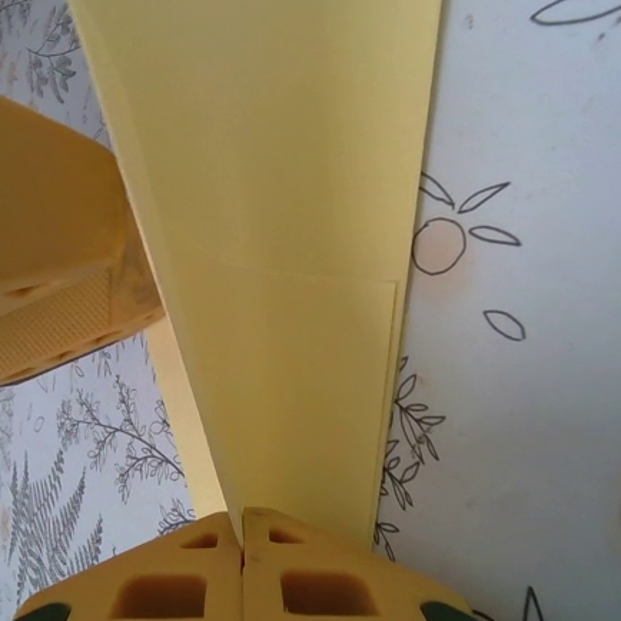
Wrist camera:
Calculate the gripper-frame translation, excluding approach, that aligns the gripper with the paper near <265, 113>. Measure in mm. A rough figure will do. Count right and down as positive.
[3, -64]

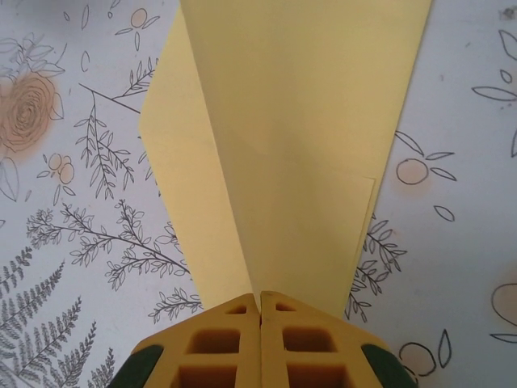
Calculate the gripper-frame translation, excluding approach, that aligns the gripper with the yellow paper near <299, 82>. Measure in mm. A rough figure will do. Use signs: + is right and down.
[13, -58]

